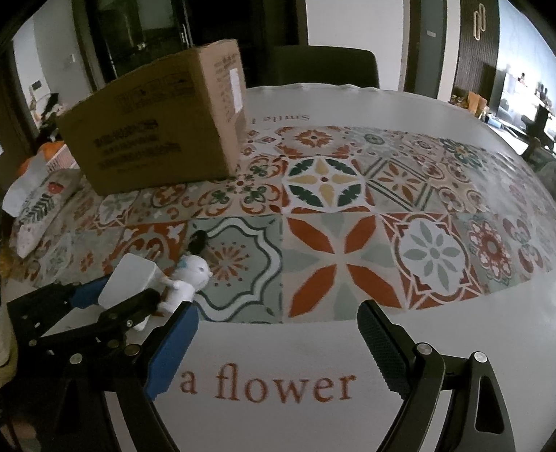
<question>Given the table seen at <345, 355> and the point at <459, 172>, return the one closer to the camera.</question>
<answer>the table seen at <345, 355></answer>
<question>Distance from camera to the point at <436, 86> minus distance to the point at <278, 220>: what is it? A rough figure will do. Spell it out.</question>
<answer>one hundred sixty-three centimetres</answer>
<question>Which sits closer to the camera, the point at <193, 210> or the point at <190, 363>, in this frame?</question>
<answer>the point at <190, 363></answer>
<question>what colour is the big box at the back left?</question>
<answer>brown</answer>
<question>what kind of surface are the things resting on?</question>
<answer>a table with a floral tile pattern</answer>
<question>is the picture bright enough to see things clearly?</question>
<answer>yes, it's well lit and most of the scene is easy to make out.</answer>
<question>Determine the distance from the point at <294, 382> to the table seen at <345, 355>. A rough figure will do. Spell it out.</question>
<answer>four centimetres</answer>
